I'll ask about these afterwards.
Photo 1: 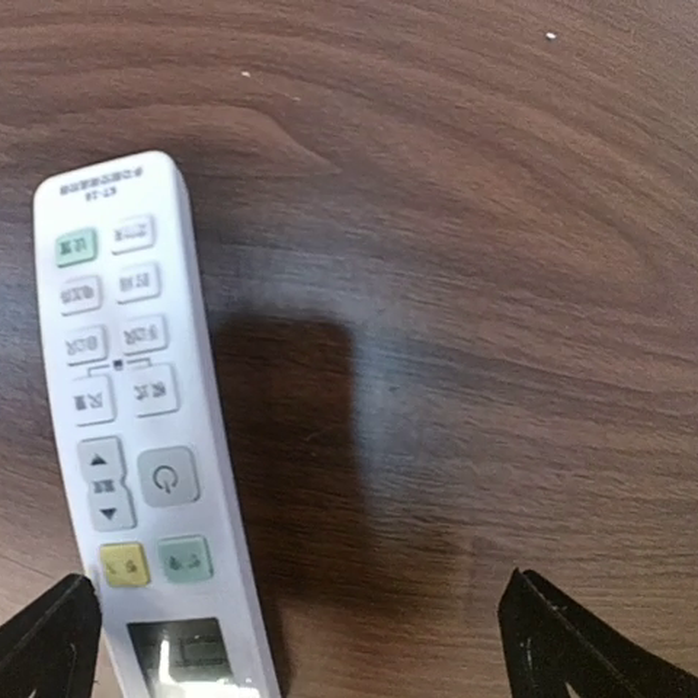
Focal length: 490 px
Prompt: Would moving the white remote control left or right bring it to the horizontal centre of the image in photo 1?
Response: right

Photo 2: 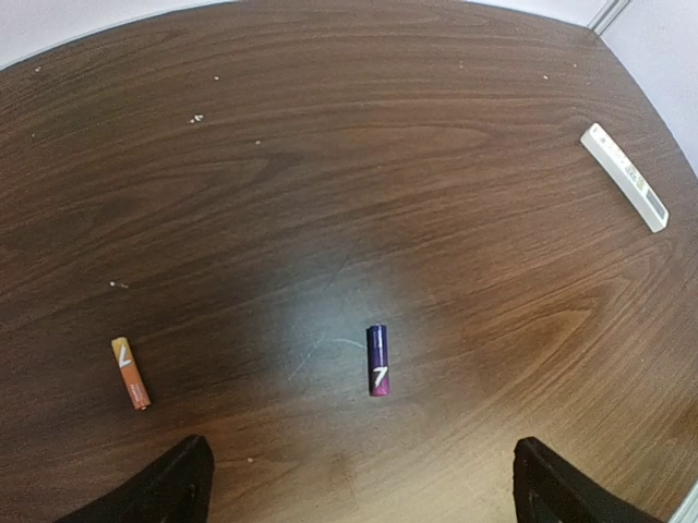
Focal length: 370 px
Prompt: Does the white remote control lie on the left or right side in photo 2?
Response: right

